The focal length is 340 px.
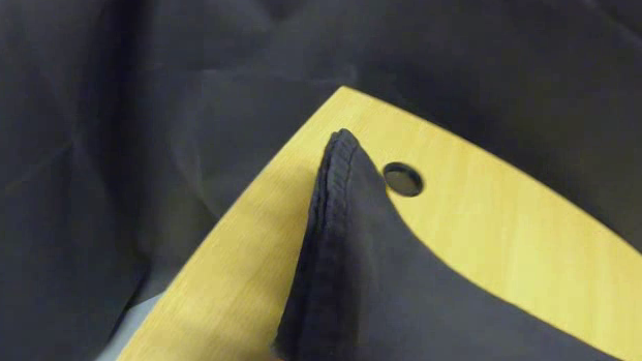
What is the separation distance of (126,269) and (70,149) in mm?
421

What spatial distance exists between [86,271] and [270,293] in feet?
1.684

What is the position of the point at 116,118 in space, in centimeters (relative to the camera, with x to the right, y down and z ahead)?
(-31.0, -12.0, 43.2)

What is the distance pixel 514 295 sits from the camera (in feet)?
0.818

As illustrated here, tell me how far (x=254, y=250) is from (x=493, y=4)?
0.447m

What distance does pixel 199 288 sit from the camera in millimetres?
203

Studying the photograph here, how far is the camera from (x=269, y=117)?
59.1cm

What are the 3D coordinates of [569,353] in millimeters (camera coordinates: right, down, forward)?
(235, 169, 202)

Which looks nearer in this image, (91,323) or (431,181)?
(431,181)

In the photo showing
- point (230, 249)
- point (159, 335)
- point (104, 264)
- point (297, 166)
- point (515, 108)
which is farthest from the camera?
point (104, 264)

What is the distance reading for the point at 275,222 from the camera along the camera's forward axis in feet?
0.834

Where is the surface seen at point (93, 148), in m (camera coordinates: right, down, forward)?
(-0.331, -0.067, 0.402)

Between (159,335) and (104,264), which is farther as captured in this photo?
(104,264)

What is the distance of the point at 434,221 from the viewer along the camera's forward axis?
0.957 feet

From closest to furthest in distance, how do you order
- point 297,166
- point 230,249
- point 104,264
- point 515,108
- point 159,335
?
1. point 159,335
2. point 230,249
3. point 297,166
4. point 515,108
5. point 104,264

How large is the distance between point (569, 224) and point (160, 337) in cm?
45.8

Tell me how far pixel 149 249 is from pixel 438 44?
77.1cm

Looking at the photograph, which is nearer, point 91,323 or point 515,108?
point 515,108

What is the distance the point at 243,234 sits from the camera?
0.794 ft

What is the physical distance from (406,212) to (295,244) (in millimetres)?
112

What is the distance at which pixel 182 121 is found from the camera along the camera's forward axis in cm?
56.1

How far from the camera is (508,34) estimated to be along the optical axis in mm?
359

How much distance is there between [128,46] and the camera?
15.12 inches
